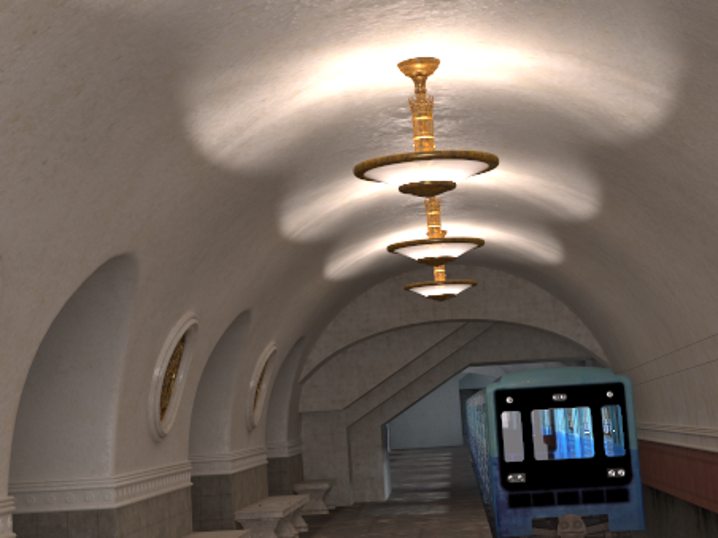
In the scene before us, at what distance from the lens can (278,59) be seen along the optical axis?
8832 millimetres

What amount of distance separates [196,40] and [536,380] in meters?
14.2

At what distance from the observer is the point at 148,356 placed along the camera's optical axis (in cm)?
1224

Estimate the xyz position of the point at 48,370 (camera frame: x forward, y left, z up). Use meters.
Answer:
(11.48, 2.53, -0.82)

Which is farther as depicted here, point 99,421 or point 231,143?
point 99,421

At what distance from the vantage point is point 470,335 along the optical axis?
25.6 meters

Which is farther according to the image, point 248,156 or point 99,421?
point 99,421

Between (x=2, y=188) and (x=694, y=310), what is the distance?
8996 mm

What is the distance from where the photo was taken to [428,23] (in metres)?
8.81

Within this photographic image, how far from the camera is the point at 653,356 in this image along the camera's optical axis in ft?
61.2

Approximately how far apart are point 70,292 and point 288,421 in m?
14.5

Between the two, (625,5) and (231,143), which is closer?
(625,5)

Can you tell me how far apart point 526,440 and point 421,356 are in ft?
16.0

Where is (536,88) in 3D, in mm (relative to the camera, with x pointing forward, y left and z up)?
(10356, -1304, 1336)

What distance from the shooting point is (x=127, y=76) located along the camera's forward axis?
756 centimetres

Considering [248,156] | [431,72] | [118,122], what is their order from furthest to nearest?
[248,156], [431,72], [118,122]

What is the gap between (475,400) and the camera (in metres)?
31.6

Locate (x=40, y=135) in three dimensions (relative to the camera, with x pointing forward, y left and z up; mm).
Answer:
(7238, 1653, 692)

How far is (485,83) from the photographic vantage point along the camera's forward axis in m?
10.4

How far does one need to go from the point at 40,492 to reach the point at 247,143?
3.45m

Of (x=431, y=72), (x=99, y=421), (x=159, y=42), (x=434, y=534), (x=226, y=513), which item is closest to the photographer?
(x=159, y=42)

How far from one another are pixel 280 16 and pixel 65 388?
4685 millimetres

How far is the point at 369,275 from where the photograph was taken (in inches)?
877
